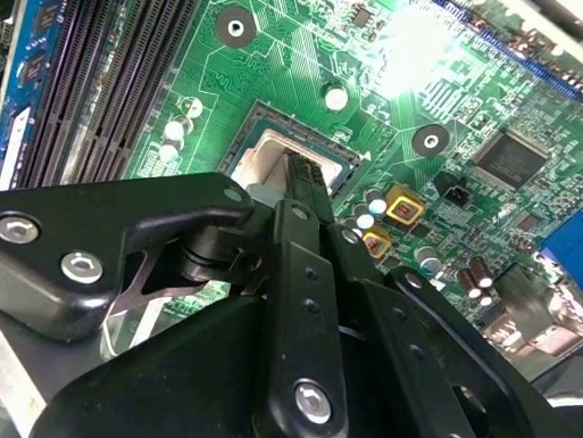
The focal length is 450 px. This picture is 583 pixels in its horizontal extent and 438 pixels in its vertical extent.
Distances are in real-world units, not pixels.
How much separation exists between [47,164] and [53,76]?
0.108 ft

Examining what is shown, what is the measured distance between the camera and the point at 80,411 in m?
0.053

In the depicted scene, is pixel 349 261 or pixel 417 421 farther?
pixel 349 261

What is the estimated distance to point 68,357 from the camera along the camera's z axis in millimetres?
69

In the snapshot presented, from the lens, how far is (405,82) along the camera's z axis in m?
0.145

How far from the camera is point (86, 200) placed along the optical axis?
84 mm

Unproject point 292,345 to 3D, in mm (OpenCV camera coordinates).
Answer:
(0, 20, 74)

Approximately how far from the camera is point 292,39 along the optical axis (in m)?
0.136

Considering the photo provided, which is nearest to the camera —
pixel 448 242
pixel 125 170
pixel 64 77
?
pixel 64 77

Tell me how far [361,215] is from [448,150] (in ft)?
0.122

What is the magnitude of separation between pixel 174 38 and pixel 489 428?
0.129 meters

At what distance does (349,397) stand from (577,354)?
0.100m

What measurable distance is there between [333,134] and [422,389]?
0.095 meters

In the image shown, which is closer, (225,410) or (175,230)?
(225,410)

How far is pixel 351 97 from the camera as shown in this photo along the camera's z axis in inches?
5.79

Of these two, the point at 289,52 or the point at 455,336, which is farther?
the point at 289,52

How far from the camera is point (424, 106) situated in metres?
0.150

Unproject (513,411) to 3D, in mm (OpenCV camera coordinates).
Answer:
(45, 39, 95)

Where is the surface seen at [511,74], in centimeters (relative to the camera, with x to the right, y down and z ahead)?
(6.9, -4.5, 14.4)

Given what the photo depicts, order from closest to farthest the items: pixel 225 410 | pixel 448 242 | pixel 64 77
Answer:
pixel 225 410 < pixel 64 77 < pixel 448 242

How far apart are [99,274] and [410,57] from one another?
113 millimetres

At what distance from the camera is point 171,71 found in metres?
0.139

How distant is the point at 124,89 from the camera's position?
13.8cm
